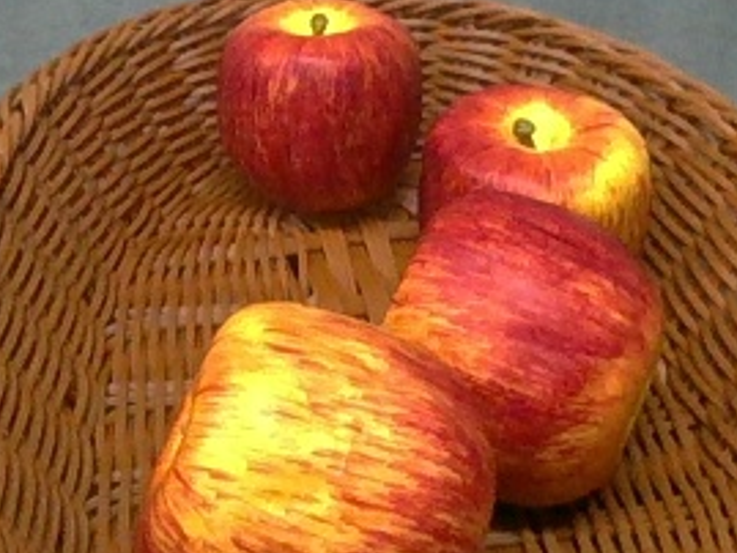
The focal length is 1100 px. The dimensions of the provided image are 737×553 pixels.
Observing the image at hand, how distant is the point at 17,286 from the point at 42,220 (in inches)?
1.36

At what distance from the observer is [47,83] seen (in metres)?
0.34

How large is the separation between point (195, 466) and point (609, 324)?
0.324 feet

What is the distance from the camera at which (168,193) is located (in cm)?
38.1

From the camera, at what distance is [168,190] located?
381mm

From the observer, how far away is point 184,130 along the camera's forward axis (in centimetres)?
38.9

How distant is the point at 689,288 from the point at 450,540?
0.514ft

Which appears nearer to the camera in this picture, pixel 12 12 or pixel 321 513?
pixel 321 513

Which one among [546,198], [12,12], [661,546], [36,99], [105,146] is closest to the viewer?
[661,546]

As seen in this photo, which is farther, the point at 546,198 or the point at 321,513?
the point at 546,198

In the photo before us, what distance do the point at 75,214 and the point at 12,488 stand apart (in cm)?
11.6

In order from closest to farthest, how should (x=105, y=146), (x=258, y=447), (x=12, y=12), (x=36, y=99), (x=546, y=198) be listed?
1. (x=258, y=447)
2. (x=546, y=198)
3. (x=36, y=99)
4. (x=105, y=146)
5. (x=12, y=12)

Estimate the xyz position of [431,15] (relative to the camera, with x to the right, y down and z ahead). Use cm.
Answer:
(2.3, -9.8, 40.7)

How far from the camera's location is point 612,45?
0.39 meters

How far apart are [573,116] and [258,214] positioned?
112 mm

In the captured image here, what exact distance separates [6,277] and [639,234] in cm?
17.8

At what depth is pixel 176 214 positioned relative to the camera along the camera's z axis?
378 mm

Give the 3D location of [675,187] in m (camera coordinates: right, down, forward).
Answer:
(0.096, -0.029, 0.353)

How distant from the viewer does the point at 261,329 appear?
0.703ft

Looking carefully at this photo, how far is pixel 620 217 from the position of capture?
1.021ft

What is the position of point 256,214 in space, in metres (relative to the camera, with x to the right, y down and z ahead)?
(-0.039, -0.022, 0.377)

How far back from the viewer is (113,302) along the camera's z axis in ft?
1.09

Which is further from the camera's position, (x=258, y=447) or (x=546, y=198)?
(x=546, y=198)
